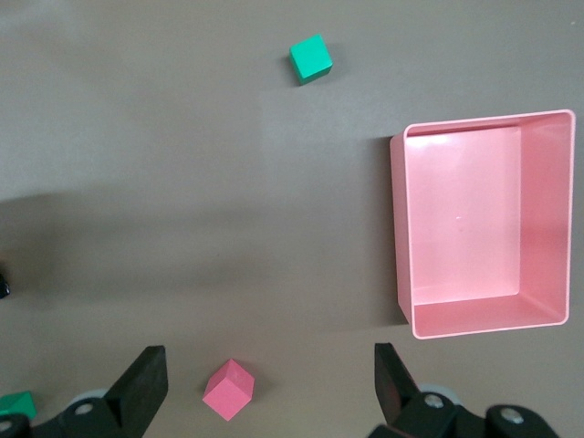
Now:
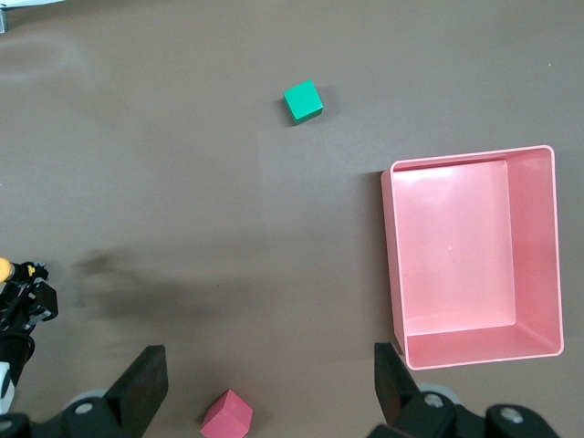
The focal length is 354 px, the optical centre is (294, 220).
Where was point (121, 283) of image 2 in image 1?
[117, 252]
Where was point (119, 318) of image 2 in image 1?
[116, 287]
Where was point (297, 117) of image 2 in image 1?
[304, 76]
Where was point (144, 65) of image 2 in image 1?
[135, 14]
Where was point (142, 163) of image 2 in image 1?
[136, 125]
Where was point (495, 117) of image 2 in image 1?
[512, 80]
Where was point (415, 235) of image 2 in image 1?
[423, 204]
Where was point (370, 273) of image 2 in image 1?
[375, 242]
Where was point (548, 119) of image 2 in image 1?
[567, 83]
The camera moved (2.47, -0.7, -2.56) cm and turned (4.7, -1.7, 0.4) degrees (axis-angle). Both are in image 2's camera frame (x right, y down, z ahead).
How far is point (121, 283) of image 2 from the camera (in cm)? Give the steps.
Match in image 1: (117, 252)
Lens distortion: small
Without the rotation = (117, 252) rotated by (-4.7, 1.7, -0.4) degrees = (128, 282)
Shift in x = 128 - 121 = 7 px, too small to triangulate
Estimated depth: about 63.7 cm
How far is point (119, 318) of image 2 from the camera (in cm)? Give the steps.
Match in image 1: (116, 287)
Lens distortion: small
Without the rotation = (116, 287) rotated by (-4.7, 1.7, -0.4) degrees = (126, 318)
Shift in x = 126 - 119 = 7 px, too small to triangulate
Estimated depth: about 64.3 cm
